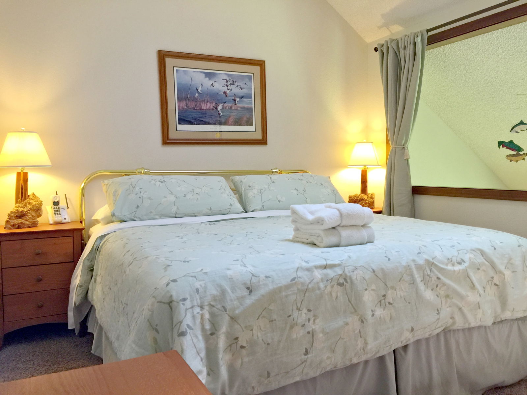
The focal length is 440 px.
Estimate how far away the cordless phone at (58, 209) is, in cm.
303.6
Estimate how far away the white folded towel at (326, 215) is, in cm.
197.9
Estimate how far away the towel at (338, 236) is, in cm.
198.9
